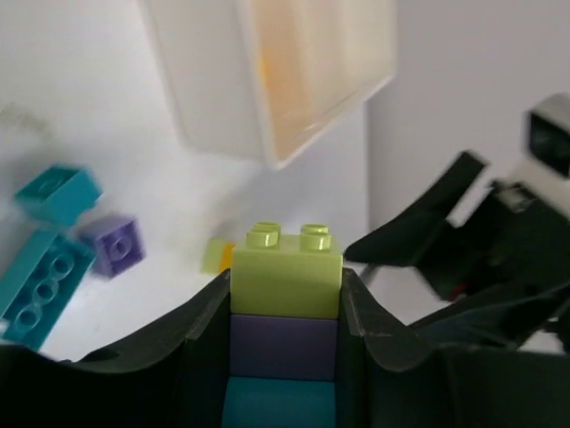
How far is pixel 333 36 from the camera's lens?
43.6 cm

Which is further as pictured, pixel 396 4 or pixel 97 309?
pixel 396 4

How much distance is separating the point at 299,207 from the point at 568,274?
0.342 m

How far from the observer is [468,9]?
2.071 ft

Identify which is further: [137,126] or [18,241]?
[137,126]

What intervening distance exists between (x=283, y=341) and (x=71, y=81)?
22.4 cm

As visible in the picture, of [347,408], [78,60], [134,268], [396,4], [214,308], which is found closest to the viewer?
[347,408]

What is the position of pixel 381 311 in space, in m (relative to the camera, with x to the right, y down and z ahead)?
(0.024, 0.024, 0.100)

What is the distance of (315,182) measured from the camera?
569 mm

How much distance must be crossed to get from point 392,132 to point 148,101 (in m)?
0.546

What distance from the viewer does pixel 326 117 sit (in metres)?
0.379

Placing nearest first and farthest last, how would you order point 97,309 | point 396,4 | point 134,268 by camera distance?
point 97,309, point 134,268, point 396,4

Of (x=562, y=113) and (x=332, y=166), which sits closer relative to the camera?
(x=562, y=113)

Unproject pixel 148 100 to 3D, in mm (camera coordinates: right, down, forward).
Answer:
(-100, -83, 310)

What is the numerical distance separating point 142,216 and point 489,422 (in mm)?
312

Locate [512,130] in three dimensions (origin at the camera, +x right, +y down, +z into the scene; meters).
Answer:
(0.367, -0.135, 0.665)

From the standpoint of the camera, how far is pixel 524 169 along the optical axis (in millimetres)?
292

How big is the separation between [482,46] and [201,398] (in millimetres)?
704

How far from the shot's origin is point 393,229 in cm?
29.8

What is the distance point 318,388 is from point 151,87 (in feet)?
0.867

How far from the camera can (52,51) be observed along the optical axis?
0.246 metres

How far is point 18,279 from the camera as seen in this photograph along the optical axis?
223 mm

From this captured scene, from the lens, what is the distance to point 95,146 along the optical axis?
27.6cm
